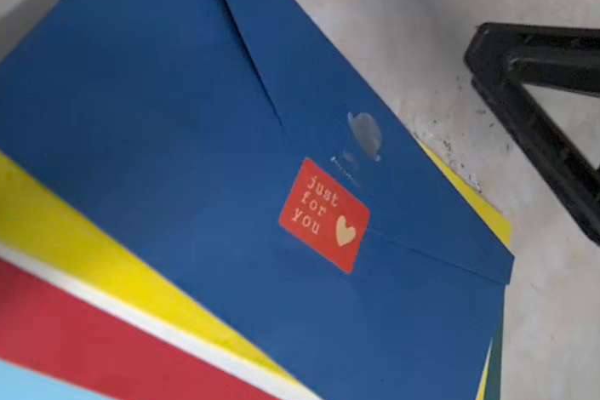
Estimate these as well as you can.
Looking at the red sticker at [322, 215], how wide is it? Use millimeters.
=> That'd be about 25 mm.
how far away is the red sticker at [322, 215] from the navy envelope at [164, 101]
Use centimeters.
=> My estimate is 7.0 cm.
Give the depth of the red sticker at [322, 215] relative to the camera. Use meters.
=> Maybe 0.211 m.
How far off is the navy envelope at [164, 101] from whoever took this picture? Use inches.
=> Approximately 7.0 in.
